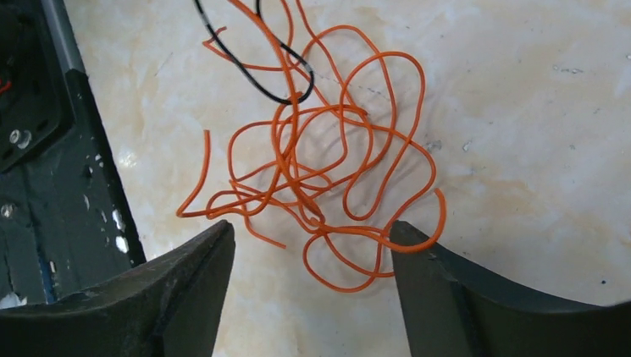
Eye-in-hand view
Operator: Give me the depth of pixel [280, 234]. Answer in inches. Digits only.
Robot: 7.3
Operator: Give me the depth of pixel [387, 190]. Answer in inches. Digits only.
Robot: 6.7
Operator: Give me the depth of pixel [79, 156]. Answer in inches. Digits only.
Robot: 9.8
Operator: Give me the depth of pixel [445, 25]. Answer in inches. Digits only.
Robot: 6.9
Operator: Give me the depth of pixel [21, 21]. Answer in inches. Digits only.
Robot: 11.1
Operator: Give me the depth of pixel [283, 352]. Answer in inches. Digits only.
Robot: 6.7
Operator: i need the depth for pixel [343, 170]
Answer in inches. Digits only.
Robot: 7.0
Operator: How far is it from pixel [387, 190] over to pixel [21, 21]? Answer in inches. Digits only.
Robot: 12.1
